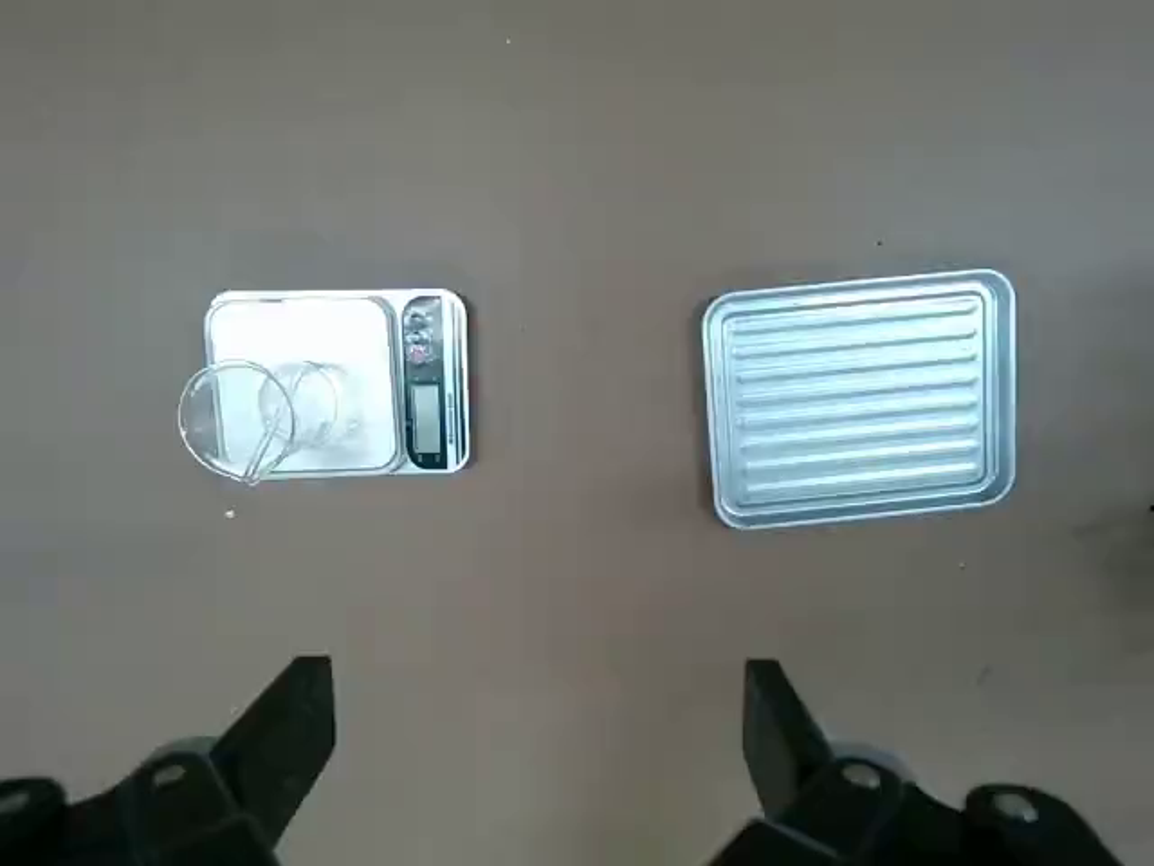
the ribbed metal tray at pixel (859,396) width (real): 25.7 centimeters
